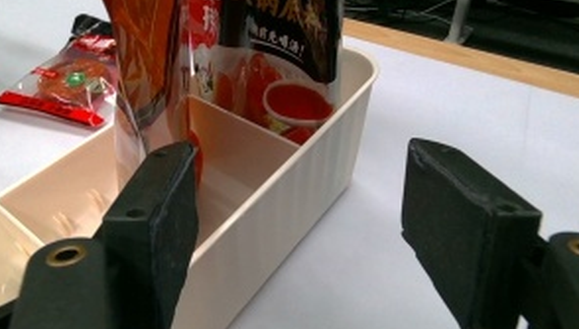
Input: Please give distance of the spot at pixel <235, 298> from the spot at pixel <487, 42>.
[a] 1834 mm
[b] 951 mm
Output: a
Input: how about the spot at pixel <487, 42>, is it farther than 1000 mm from the camera
[a] Yes
[b] No
Output: a
Input: Could you tell me how far apart the spot at pixel <388, 237> and the spot at pixel <26, 44> really are?
[a] 448 mm
[b] 718 mm
Output: a
Input: Distance of the spot at pixel <2, 225> from the lens?
[a] 233 mm
[b] 349 mm
[c] 155 mm
[d] 104 mm
Output: a
Input: Would the spot at pixel <294, 46> be farther from the viewpoint than the spot at pixel <388, 237>?
[a] Yes
[b] No
Output: b
Input: Estimate depth: the spot at pixel <235, 298>.
[a] 216 mm
[b] 363 mm
Output: a
Input: Okay, the spot at pixel <339, 176> versus the spot at pixel <26, 44>: which one's closer to the camera?
[a] the spot at pixel <339, 176>
[b] the spot at pixel <26, 44>
Output: a
